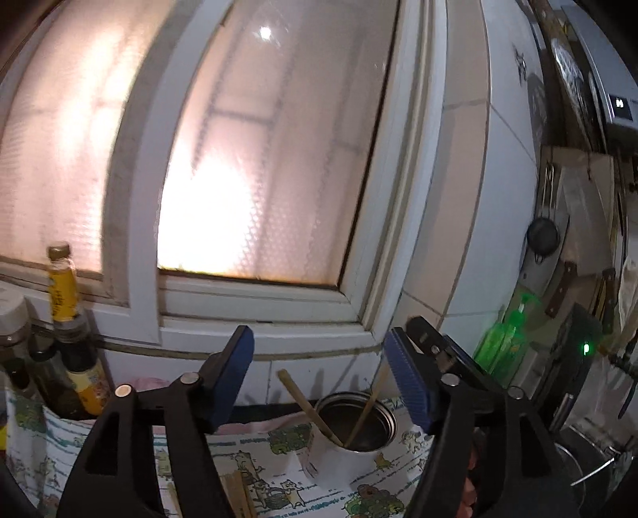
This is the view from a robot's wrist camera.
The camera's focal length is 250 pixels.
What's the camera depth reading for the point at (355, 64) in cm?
32.8
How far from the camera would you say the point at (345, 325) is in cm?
42.6
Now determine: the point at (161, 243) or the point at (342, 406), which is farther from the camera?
point at (161, 243)
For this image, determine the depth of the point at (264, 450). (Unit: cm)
25.7
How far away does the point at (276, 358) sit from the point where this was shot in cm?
33.9
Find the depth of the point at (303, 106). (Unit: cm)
32.8
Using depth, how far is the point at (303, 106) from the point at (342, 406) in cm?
43.0
